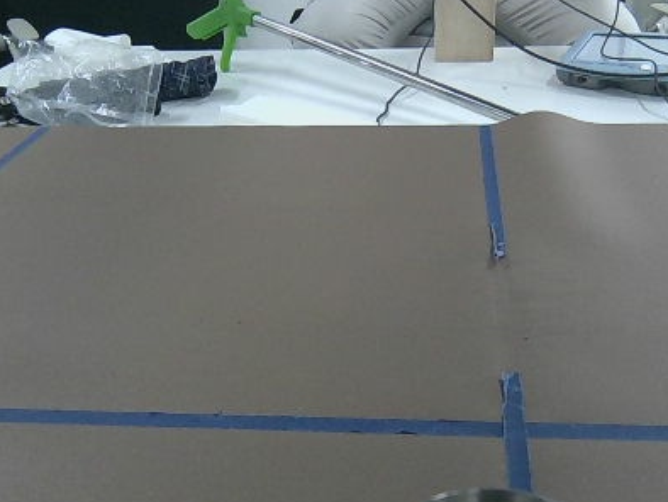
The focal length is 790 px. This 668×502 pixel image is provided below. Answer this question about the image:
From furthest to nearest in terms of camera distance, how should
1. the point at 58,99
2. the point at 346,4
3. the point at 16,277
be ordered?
the point at 346,4, the point at 58,99, the point at 16,277

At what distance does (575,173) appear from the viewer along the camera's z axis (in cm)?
58.6

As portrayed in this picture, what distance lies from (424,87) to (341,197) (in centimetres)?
47.9

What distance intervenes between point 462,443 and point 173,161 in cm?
40.2

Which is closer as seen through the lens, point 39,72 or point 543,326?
point 543,326

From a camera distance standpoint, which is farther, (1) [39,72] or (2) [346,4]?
(2) [346,4]

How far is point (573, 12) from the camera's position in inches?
55.21

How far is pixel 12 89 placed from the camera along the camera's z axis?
97.0 cm

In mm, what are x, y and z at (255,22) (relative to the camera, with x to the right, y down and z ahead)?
(-117, -341, 1208)

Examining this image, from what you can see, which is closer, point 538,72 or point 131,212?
point 131,212

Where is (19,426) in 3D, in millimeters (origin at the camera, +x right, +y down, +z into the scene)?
(-145, 81, 369)

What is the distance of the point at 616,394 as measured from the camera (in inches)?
14.09

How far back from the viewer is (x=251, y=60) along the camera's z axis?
1334 mm

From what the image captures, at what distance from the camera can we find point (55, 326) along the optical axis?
17.46 inches

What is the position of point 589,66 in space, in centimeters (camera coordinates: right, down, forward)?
(35.7, -25.8, 109.9)

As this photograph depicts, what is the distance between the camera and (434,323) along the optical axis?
0.421 meters

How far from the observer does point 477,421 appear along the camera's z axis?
0.348 metres

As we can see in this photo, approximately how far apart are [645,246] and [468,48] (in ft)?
2.739

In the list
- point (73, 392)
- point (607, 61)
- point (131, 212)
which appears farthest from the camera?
point (607, 61)

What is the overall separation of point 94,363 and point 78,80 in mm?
666

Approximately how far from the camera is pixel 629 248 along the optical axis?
0.480 meters

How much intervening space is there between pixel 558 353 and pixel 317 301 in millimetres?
138

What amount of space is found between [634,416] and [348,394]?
0.430 ft
